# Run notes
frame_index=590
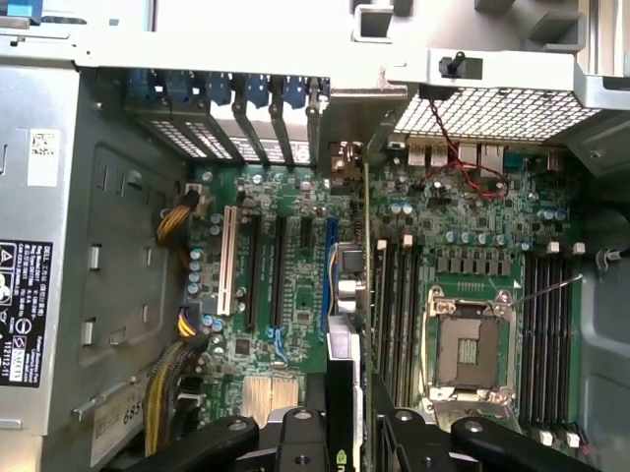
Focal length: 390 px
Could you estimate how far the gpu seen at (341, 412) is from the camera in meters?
Around 0.117 m
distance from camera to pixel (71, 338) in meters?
Around 0.182 m
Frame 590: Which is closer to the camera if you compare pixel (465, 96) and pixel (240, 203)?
Pixel (465, 96)
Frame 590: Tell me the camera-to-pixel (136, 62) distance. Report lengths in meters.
Around 0.172 m
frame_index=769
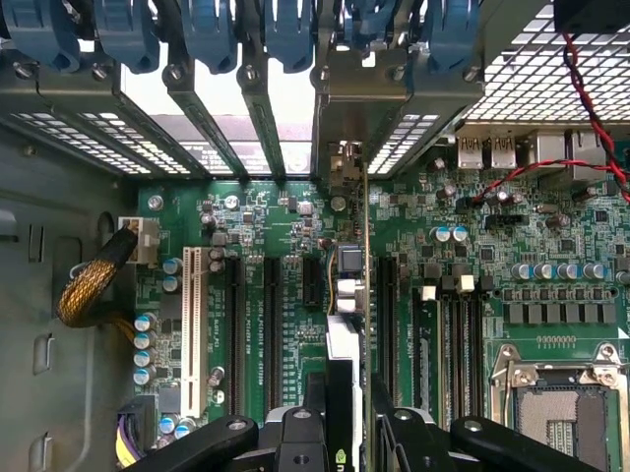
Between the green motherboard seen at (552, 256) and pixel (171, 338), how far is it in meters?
Around 0.216 m
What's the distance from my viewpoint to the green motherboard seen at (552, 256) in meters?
Around 0.217 m
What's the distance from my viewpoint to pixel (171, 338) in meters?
Around 0.208 m
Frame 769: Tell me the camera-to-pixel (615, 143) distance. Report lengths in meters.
Around 0.209 m
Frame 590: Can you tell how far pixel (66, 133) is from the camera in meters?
Around 0.175 m
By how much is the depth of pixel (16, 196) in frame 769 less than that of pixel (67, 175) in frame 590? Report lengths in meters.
0.040 m
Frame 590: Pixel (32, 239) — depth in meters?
Around 0.172 m
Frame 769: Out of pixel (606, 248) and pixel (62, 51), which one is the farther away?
Pixel (606, 248)
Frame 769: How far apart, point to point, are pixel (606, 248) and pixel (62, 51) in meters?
Around 0.265 m
